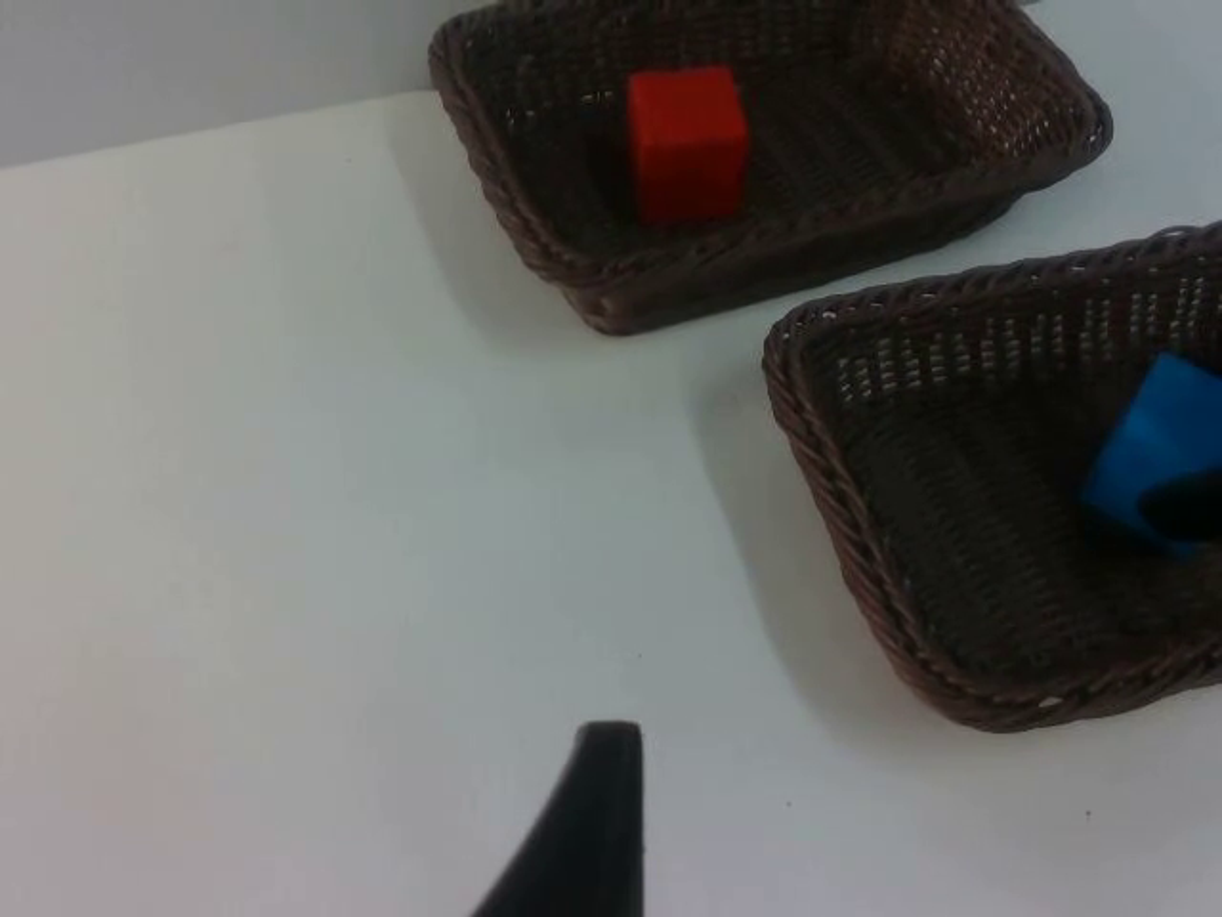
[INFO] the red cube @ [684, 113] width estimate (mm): 53
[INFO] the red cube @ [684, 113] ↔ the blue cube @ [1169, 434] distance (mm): 250
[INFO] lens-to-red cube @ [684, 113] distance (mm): 538
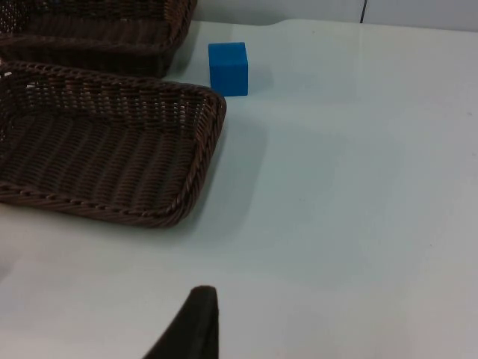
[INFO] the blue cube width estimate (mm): 47
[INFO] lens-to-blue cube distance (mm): 575
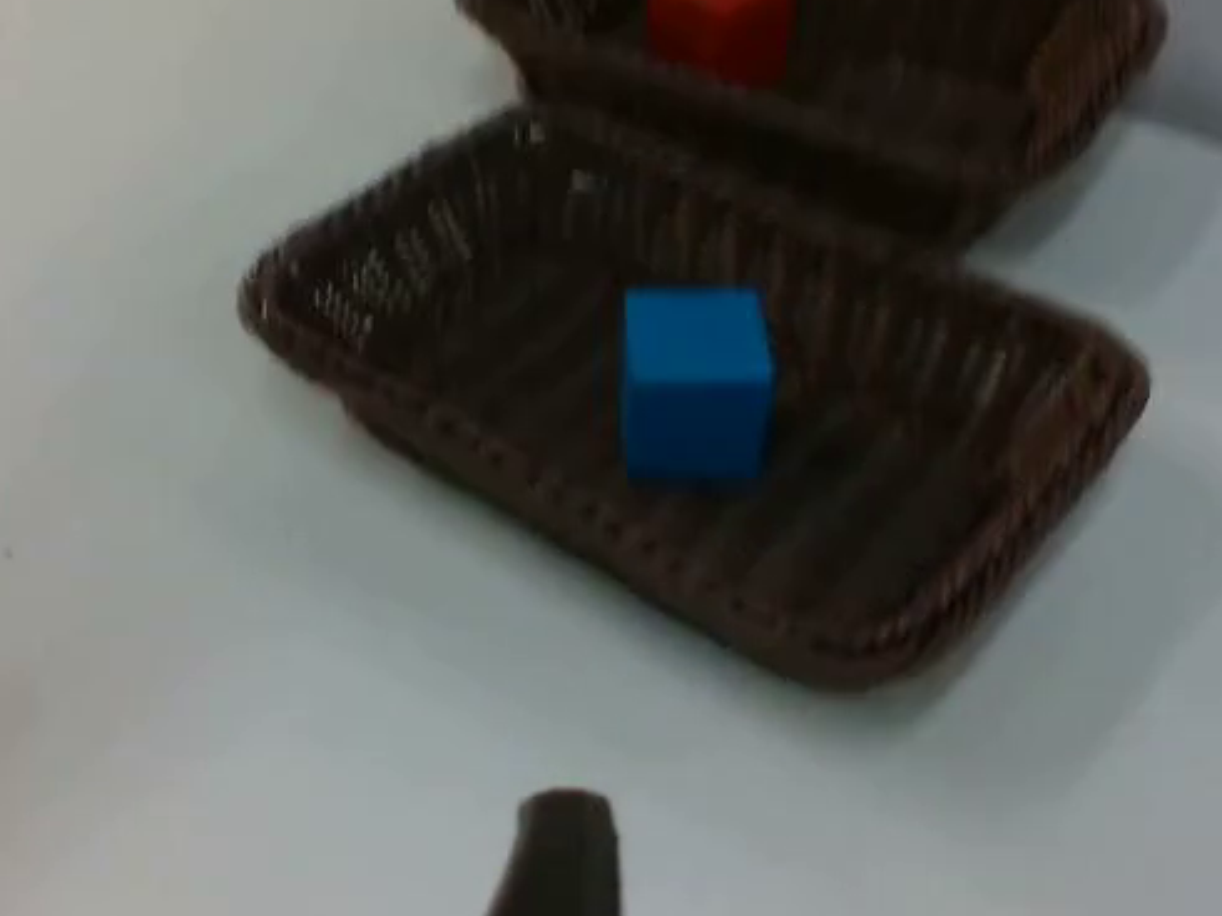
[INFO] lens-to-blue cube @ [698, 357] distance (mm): 523
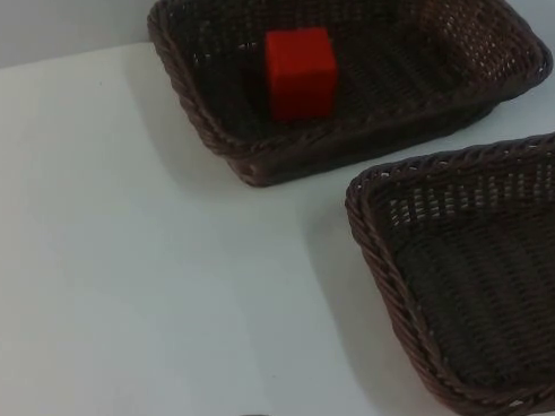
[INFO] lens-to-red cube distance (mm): 537
